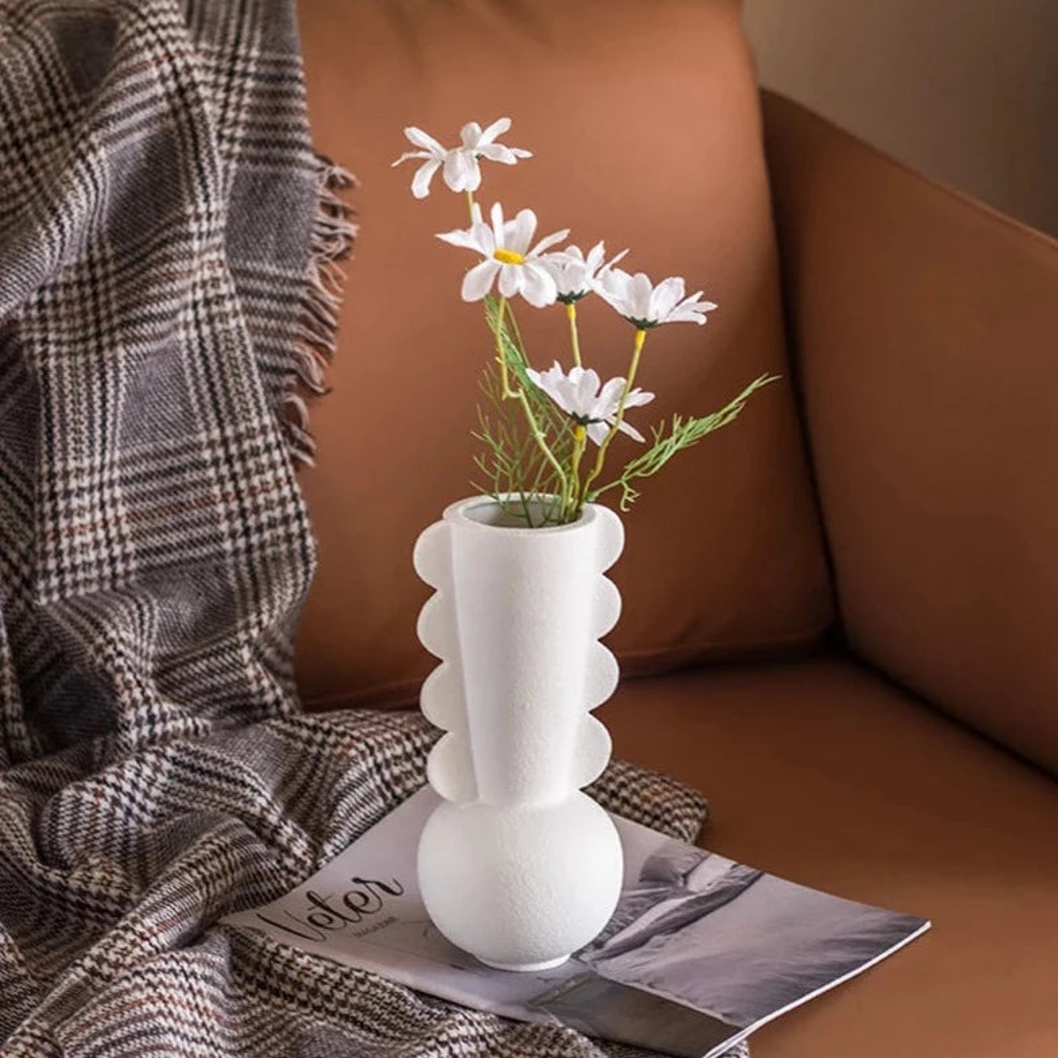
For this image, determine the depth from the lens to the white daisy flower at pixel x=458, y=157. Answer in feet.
The white daisy flower at pixel x=458, y=157 sits about 4.3 feet away.
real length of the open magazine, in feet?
Roughly 1.1 feet.
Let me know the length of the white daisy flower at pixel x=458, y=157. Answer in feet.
Approximately 0.2 feet.
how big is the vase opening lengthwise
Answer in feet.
That's around 0.2 feet.
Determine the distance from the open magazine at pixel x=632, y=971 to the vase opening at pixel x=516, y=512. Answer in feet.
Just about 0.8 feet.
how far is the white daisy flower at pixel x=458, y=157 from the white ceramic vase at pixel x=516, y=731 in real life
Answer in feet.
Close to 0.9 feet.
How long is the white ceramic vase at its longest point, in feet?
I'd guess 0.7 feet.
